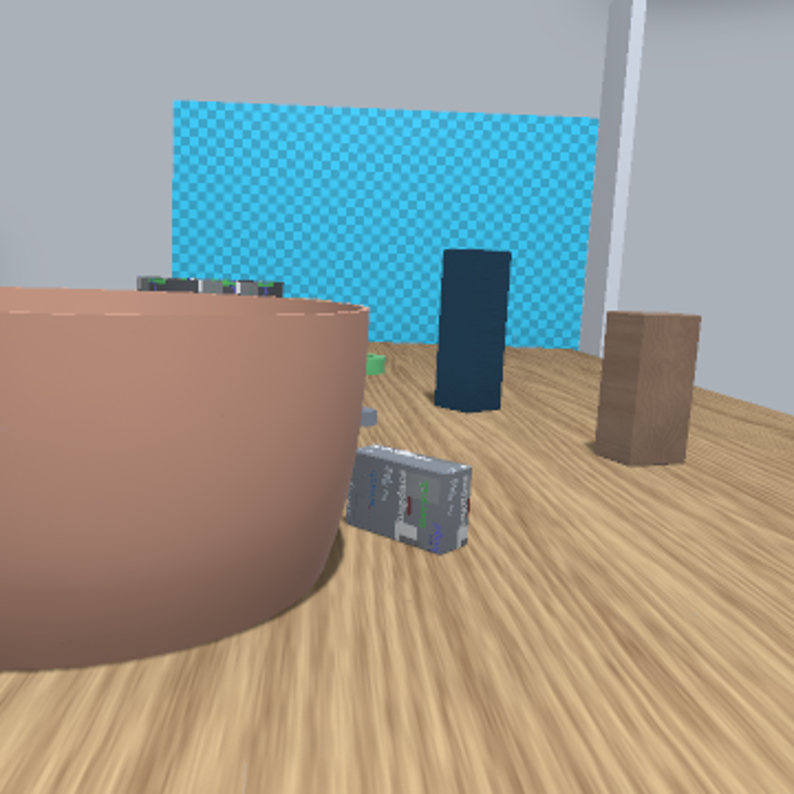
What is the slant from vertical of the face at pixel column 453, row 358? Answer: Approx. 0°.
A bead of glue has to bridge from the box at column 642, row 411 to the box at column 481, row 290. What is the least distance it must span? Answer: Approx. 6.2in.
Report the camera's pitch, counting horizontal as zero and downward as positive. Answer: Approx. 9°.
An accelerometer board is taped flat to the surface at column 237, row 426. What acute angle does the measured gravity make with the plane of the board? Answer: Approx. 3°.
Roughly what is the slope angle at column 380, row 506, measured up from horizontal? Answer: Approx. 90°.
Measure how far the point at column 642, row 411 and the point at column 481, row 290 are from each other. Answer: Approx. 8.1in.
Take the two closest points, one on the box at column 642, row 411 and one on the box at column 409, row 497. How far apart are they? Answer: Approx. 8.1in.
